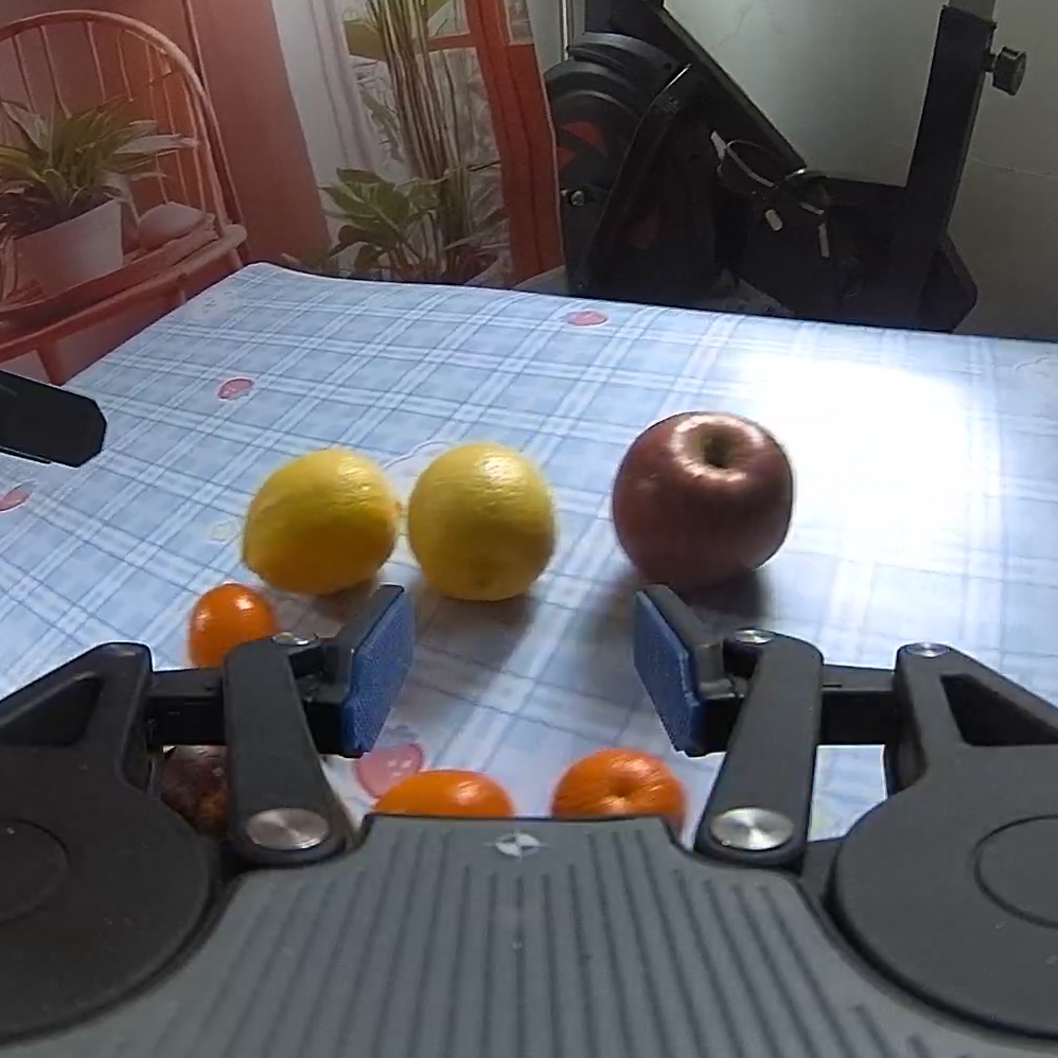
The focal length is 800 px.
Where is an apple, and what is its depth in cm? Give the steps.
Location: (702, 498)
Opposite edges: (611, 504), (792, 504)
Apparent size = 792 − 611 = 181 px
True size ≈ 6.2 cm
Depth = focal length × true size / apparent size = 800 × 6.2 / 181 = 27.4 cm
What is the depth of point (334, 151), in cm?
102.1
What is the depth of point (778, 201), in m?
0.80
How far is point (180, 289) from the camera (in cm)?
95.3
